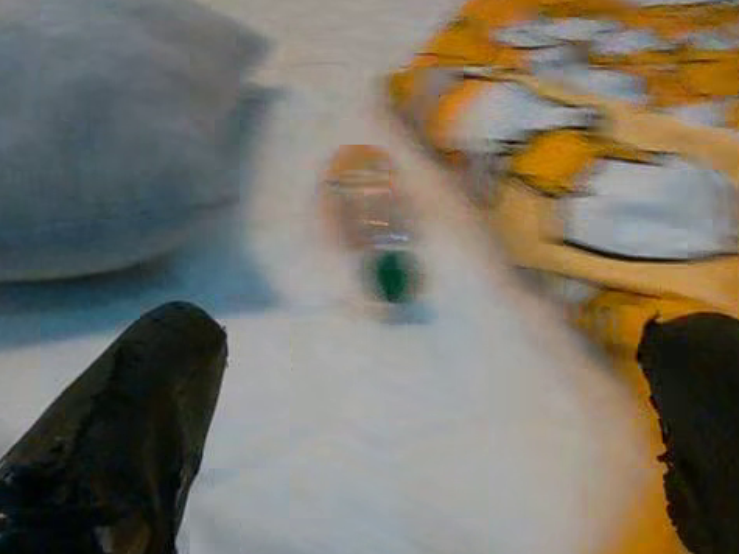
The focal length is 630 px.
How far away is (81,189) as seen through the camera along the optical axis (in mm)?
352

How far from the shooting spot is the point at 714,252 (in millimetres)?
347

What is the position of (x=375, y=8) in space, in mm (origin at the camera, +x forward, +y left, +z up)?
(952, -9, 399)

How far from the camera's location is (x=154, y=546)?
70mm

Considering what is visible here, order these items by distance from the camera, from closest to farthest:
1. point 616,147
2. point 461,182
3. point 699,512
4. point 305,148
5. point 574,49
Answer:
point 699,512 → point 616,147 → point 461,182 → point 305,148 → point 574,49

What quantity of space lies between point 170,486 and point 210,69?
467mm

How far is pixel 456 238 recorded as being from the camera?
448 millimetres

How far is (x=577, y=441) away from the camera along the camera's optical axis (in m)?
0.310

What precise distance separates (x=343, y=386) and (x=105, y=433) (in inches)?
11.43

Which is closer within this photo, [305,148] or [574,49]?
[305,148]

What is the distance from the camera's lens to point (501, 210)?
1.342 feet

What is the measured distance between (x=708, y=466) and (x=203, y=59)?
1.574ft

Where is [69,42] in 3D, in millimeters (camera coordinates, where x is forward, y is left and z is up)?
(378, 175, 137)

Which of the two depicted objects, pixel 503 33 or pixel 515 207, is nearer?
pixel 515 207

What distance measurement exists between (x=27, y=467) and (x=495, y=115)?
451 mm

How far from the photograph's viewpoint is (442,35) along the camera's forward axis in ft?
2.660

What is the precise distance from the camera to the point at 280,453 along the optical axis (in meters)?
0.331

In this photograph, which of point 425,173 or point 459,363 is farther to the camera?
point 425,173

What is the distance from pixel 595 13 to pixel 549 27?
0.288 feet

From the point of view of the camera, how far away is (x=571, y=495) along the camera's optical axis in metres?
0.288

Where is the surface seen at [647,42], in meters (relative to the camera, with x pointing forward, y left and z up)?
(0.738, -0.326, 0.274)

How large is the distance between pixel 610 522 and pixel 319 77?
23.43 inches

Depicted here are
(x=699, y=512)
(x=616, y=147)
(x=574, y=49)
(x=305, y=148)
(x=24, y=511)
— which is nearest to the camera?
(x=24, y=511)
